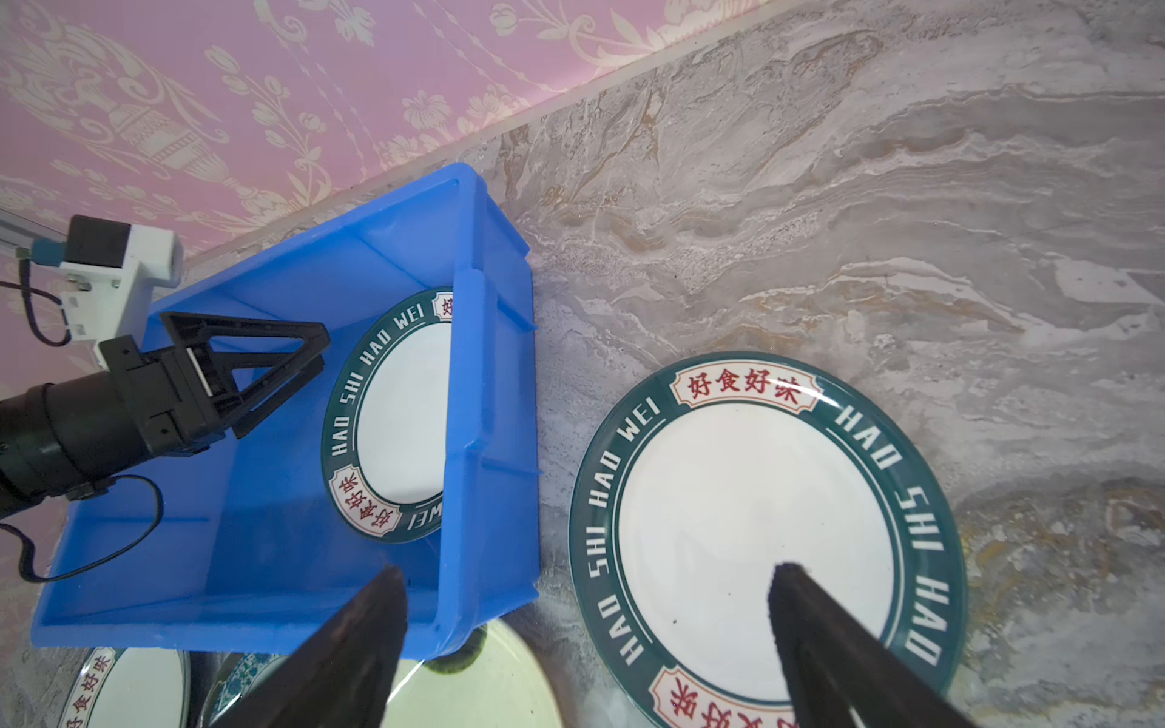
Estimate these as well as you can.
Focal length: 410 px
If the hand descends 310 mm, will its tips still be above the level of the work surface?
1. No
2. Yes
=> 1
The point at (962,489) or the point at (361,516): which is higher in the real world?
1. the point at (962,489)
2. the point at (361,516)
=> 2
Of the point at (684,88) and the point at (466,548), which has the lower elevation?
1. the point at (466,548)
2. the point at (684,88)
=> 2
